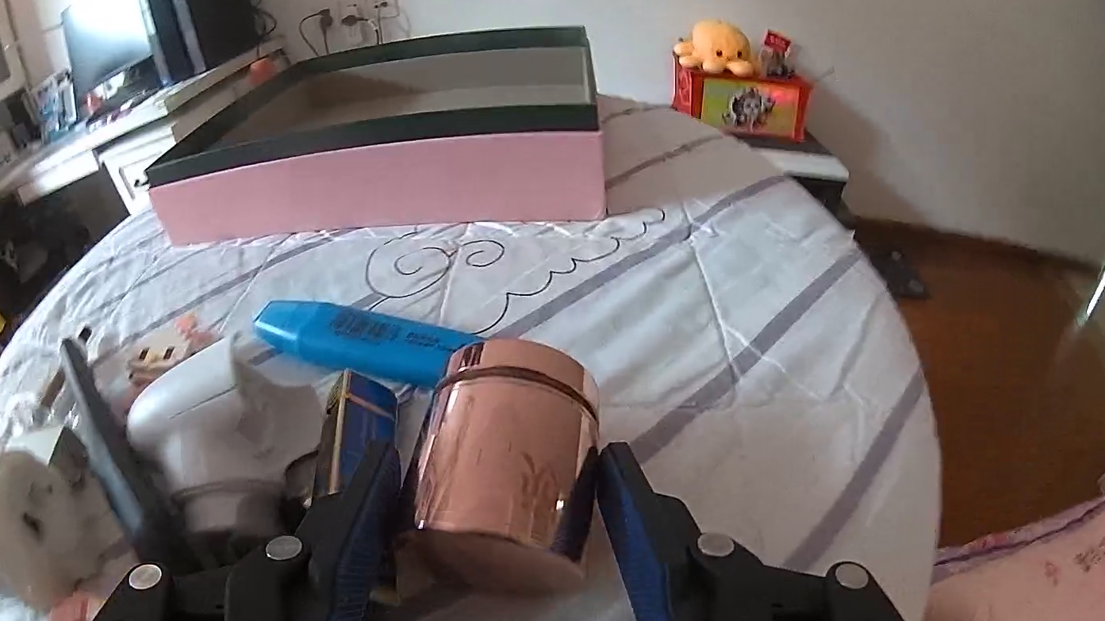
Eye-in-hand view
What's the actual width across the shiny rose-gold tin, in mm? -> About 40 millimeters, judging by the image.
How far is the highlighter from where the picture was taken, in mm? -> Close to 175 millimeters.
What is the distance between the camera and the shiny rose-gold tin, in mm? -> It's 98 millimeters away.
